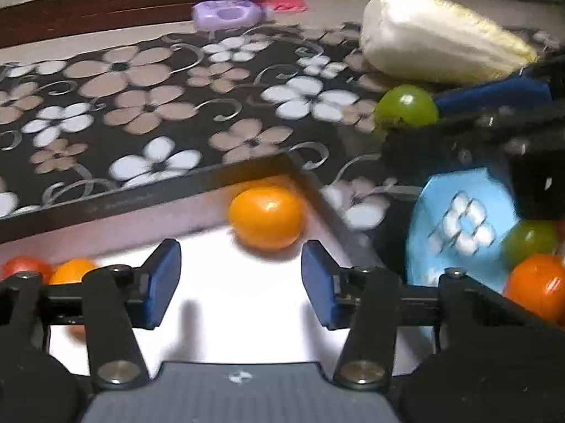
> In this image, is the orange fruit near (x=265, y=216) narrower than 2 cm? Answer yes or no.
no
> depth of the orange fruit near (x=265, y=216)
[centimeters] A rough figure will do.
20 cm
